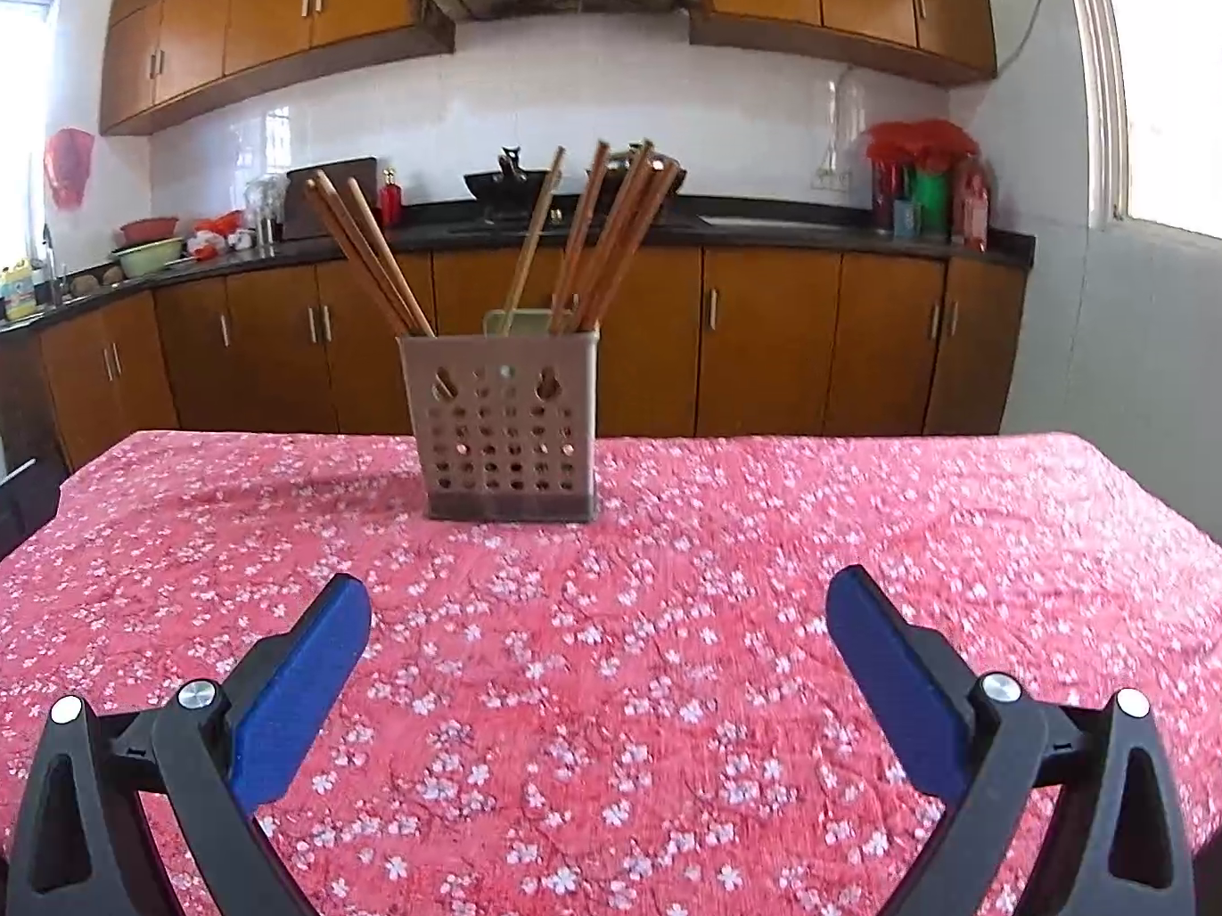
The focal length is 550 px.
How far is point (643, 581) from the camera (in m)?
0.336
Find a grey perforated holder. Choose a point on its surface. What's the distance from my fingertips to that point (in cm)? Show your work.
Where the fingertips would meet: pixel (603, 569), depth: about 12.9 cm
Grey perforated holder: pixel (504, 411), depth: about 36.7 cm
Ahead = object depth - fingertip depth = 36.7 - 12.9 = 23.8 cm
Right of the fingertips: about -6.5 cm
Down from the fingertips: about -4.1 cm
Straight-line distance = sqrt(ahead^2 + right^2 + down^2) = sqrt(23.8^2 + (-6.5)^2 + (-4.1)^2) = 25.0 cm
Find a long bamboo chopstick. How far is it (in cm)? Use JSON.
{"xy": [380, 241], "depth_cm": 30.5}
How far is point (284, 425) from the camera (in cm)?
165.7
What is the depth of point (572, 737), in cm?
22.6
